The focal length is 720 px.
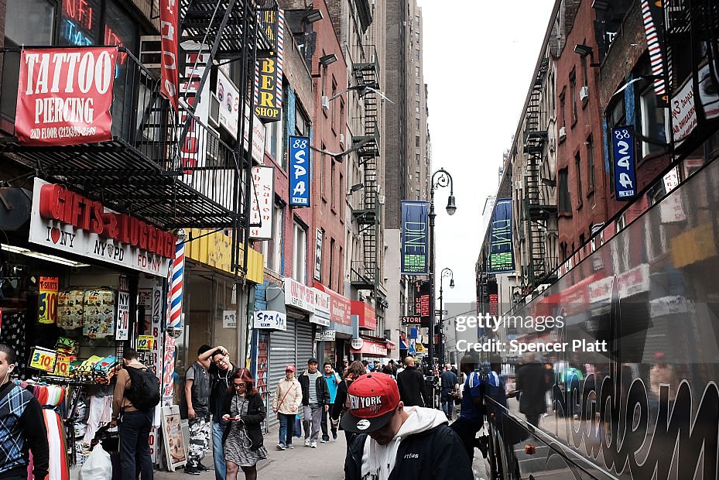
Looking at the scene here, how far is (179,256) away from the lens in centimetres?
1264

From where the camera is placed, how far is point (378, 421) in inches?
146

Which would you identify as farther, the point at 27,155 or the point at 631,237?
the point at 27,155

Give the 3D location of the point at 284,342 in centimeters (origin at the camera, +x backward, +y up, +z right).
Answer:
(-2341, -335, -246)

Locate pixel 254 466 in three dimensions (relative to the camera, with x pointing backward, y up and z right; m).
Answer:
(-8.89, -2.81, -1.31)

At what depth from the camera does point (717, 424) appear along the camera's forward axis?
7.55 feet

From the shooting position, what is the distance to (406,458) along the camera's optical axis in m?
3.75

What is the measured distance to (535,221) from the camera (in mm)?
10196

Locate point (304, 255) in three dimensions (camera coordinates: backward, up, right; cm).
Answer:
(-2650, -56, -203)

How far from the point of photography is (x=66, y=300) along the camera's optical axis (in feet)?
35.5

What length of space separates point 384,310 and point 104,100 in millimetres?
60498

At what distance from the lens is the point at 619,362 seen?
11.3ft

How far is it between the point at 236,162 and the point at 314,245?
1527cm

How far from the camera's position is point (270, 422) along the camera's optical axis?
21.1 m

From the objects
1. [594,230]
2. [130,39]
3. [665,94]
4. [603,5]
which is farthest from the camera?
[130,39]

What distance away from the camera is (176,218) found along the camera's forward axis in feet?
40.1

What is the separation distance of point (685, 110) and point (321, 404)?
1465cm

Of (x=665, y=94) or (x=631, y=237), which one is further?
(x=665, y=94)

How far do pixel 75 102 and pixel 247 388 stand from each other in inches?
157

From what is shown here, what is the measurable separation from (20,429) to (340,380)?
45.0 feet

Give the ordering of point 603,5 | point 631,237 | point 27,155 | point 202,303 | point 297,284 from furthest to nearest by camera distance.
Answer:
1. point 297,284
2. point 202,303
3. point 27,155
4. point 603,5
5. point 631,237

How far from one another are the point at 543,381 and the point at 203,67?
1075 cm
